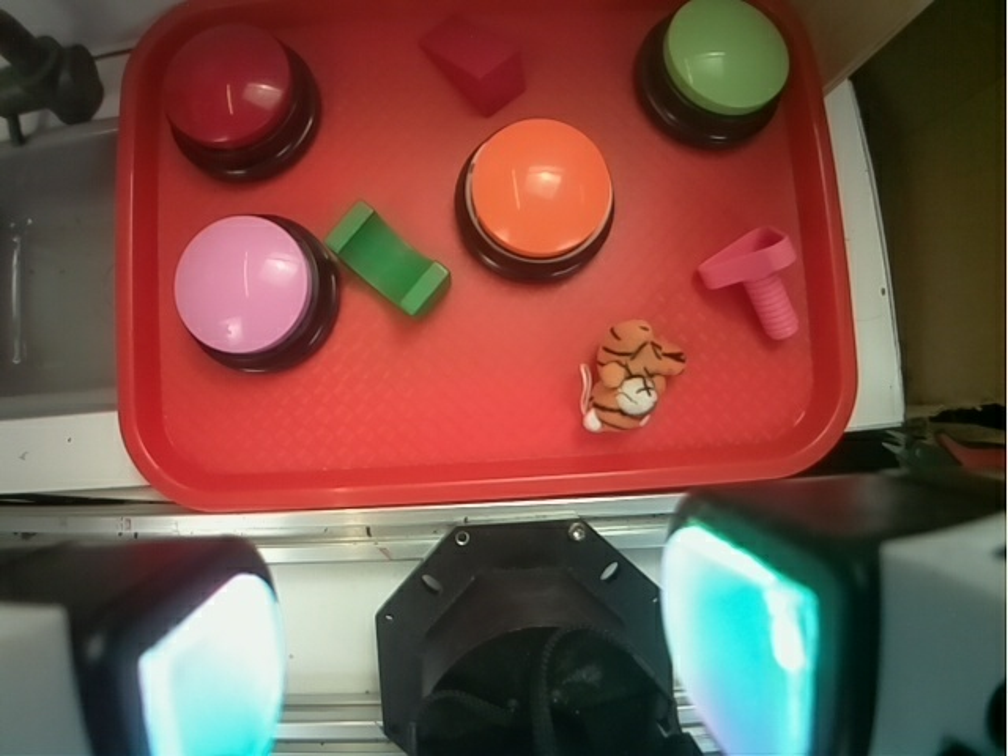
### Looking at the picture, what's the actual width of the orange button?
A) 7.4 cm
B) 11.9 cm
A

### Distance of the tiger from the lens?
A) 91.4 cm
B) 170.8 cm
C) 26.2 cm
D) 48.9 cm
C

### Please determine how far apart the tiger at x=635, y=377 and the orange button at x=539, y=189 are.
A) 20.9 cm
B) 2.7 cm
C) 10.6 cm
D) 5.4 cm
C

